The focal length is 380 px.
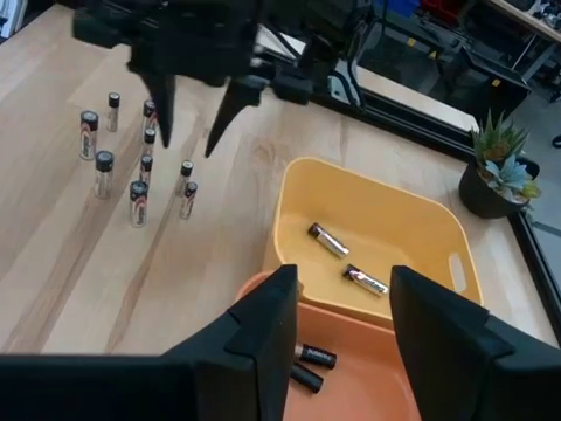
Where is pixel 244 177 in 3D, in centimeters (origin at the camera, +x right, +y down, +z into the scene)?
(-3.9, -3.7, 43.3)

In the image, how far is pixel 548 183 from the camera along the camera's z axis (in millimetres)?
2525

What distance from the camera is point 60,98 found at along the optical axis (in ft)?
1.352

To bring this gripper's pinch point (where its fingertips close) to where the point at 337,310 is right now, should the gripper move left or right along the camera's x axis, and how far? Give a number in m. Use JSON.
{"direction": "right", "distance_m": 0.027}

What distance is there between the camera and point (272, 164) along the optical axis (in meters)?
0.463

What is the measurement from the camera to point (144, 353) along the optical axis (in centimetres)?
28.5

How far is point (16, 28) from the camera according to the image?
45.1 centimetres

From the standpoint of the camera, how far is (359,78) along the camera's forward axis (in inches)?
26.26

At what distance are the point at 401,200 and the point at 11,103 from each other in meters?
0.401

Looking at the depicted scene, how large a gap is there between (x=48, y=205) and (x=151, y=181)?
0.292 feet

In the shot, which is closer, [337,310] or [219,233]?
[337,310]

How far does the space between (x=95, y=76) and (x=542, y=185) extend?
2872mm

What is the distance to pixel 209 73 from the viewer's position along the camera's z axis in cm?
26.2

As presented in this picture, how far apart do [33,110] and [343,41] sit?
378 millimetres

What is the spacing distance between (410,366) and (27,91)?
455mm

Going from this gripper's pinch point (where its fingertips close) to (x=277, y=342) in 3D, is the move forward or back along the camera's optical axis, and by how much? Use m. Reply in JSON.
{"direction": "back", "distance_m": 0.036}

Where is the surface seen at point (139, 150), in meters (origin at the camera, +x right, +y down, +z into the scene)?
(-0.145, -0.063, 0.406)

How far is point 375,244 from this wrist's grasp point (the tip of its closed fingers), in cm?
33.5

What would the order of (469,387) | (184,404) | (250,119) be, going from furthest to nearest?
1. (250,119)
2. (469,387)
3. (184,404)

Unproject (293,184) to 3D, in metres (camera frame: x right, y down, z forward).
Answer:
(0.014, -0.026, 0.381)

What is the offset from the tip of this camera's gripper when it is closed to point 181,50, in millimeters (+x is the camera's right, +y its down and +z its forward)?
(-83, -122, 142)

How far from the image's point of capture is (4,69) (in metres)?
0.412

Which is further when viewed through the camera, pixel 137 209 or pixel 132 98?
pixel 132 98

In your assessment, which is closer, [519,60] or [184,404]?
[184,404]

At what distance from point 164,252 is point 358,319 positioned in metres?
0.178

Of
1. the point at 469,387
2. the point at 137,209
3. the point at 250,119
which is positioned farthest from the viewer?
the point at 250,119

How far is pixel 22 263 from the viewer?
298 mm
